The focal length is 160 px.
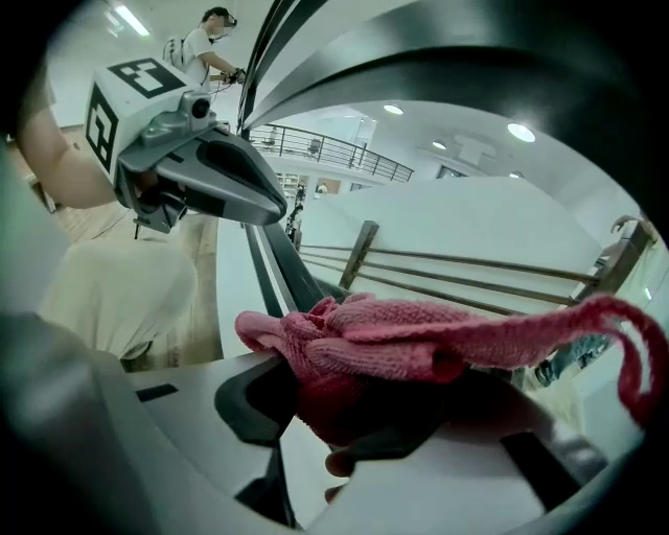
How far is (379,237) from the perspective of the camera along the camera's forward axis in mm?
1989

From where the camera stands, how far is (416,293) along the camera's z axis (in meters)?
1.597

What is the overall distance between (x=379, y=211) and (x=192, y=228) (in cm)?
196.9

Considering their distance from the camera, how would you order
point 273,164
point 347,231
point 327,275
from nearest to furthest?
point 347,231 → point 327,275 → point 273,164

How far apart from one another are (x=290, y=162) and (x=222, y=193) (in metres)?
5.203

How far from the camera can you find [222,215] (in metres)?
0.105

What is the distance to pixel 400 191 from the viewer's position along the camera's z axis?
65.15 inches

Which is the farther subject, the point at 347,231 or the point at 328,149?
the point at 328,149

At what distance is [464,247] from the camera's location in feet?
3.798

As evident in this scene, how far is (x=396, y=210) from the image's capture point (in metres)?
1.734

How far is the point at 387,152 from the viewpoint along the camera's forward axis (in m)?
5.633

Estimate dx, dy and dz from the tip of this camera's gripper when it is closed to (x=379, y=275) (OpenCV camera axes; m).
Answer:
(0.650, 0.107, 1.932)

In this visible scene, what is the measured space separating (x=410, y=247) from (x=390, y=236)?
301 mm

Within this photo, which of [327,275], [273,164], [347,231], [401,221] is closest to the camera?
[401,221]

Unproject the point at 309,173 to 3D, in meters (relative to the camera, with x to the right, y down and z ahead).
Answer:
(-0.704, -2.929, 4.748)

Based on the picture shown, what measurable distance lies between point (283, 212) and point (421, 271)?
1.729 m

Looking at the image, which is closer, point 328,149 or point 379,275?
point 379,275

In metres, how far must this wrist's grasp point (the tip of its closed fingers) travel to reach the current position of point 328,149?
6.161

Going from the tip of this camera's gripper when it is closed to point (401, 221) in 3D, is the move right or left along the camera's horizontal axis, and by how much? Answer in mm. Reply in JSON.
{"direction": "right", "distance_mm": 816}

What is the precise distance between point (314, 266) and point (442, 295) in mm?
2773

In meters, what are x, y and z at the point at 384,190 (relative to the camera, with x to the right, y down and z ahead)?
(0.669, -0.923, 1.847)

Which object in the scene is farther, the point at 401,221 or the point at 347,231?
the point at 347,231

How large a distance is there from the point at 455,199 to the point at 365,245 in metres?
1.214

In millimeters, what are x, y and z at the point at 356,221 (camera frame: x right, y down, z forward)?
(386, -642, 2332)

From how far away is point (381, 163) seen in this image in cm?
586.8

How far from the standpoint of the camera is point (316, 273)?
3.577m
